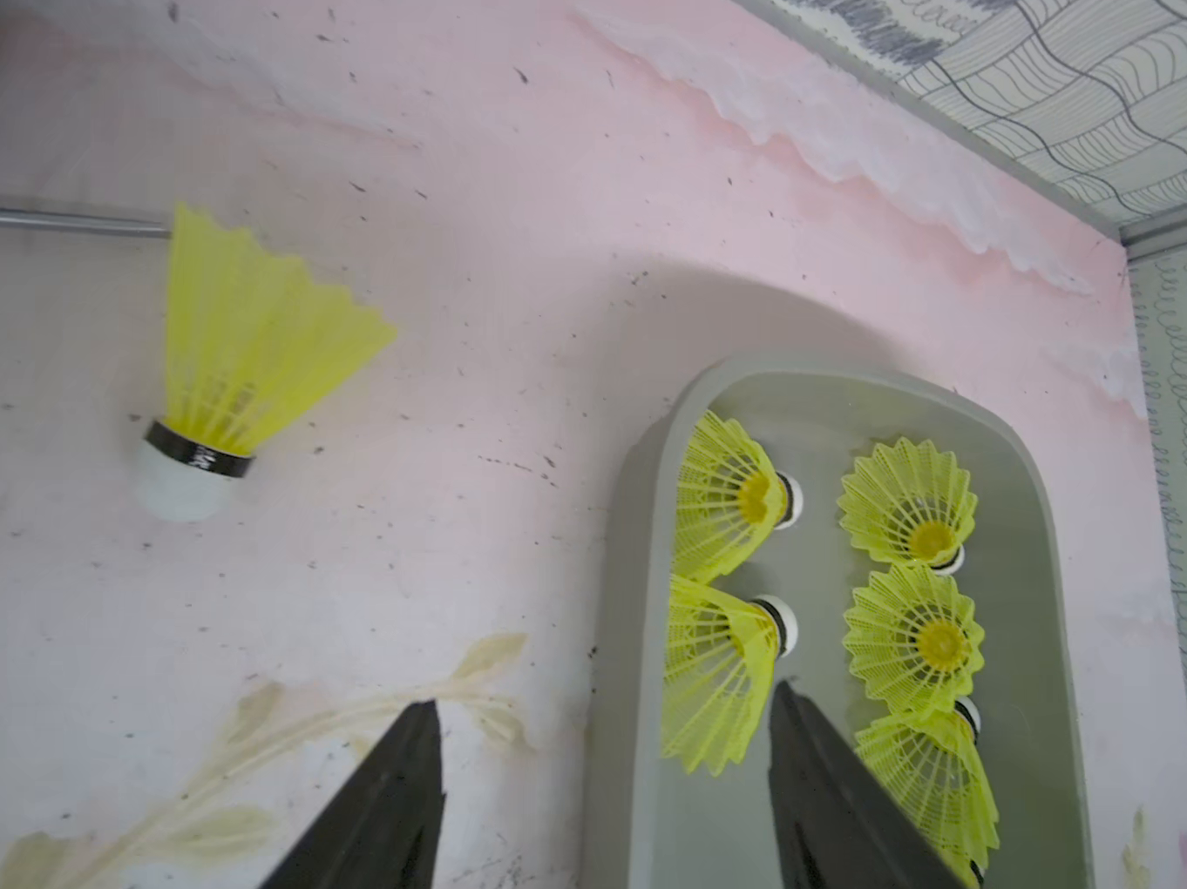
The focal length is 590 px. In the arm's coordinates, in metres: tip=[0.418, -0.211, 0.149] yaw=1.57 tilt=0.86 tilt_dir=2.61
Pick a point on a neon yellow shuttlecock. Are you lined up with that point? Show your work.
Neon yellow shuttlecock: at (908, 501)
Where the gripper would land if it went straight down: (417, 641)
Offset right in the image ≈ 0.238 m
Offset up in the image ≈ 0.053 m
Image right, in the arm's axes = (cos(yaw), sin(yaw)) = (cos(1.57), sin(1.57)) = (0.001, 1.000)
Image up, in the arm's axes = (-sin(yaw), cos(yaw)) = (-1.000, 0.001)
Move = offset right · image right + offset up · image up = 0.238 · (0.001, 1.000) + 0.053 · (-1.000, 0.001) = (-0.053, 0.238) m
Goal = tip + move = (0.418, -0.211) + (-0.053, 0.238) = (0.365, 0.027) m
Length of the move = √((-0.053)² + 0.238²) = 0.244 m
Lined up (within 0.02 m)? 0.244 ≥ 0.02, so no
